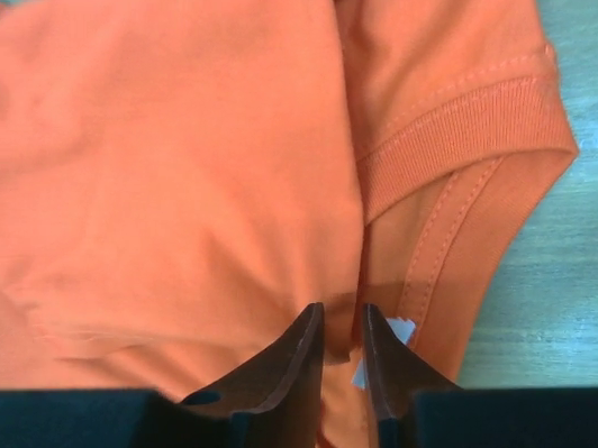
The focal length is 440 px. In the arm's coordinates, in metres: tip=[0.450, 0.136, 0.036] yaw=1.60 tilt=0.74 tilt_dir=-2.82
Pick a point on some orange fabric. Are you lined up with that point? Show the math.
Orange fabric: pixel (225, 157)
Where the gripper would land if lowered straight down: (351, 304)
Error right in the picture ≈ -0.047 m
Error up in the picture ≈ 0.053 m
Picture right, in the arm's axes = (cos(yaw), sin(yaw)) = (cos(1.60), sin(1.60)) = (-0.029, 1.000)
Picture up, in the arm's axes = (-sin(yaw), cos(yaw)) = (-1.000, -0.029)
Move = error right × picture right + error up × picture up = -0.047 × (-0.029, 1.000) + 0.053 × (-1.000, -0.029) = (-0.052, -0.049) m
Target = tip + move = (0.450, 0.136) + (-0.052, -0.049) = (0.398, 0.087) m
Distance to move = √((-0.052)² + (-0.049)²) = 0.071 m
Lined up (within 0.02 m)? 0.071 ≥ 0.02, so no
